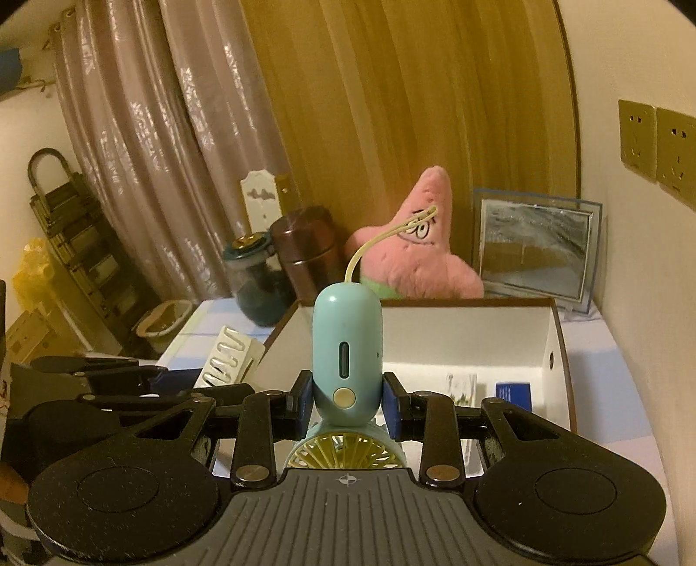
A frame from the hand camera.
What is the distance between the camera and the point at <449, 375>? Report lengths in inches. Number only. 15.5
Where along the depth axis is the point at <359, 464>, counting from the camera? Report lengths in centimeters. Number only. 11.1
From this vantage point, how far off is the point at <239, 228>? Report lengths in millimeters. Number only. 1608
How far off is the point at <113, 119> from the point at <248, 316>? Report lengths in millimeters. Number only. 1685
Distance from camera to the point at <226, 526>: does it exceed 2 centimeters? yes
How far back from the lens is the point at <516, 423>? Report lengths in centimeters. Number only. 7.5
